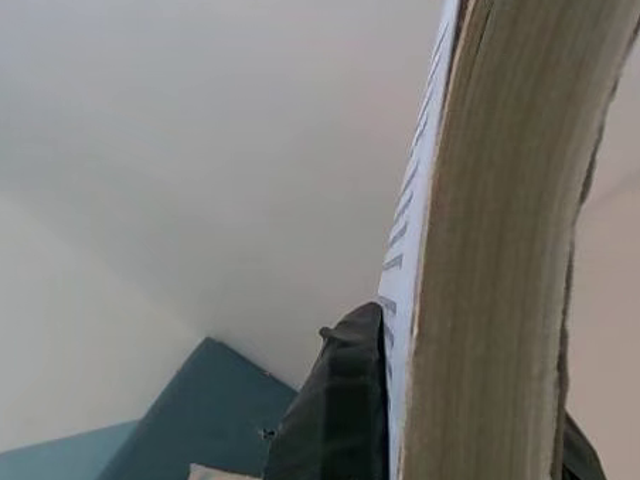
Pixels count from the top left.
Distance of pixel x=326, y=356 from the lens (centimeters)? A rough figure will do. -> 8 centimeters
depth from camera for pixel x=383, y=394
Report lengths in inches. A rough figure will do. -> 3 inches
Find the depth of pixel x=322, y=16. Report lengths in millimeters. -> 867 millimeters
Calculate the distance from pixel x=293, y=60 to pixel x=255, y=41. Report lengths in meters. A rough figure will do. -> 0.07 meters
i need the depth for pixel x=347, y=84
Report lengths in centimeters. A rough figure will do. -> 92 centimeters
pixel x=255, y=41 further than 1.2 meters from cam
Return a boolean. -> False
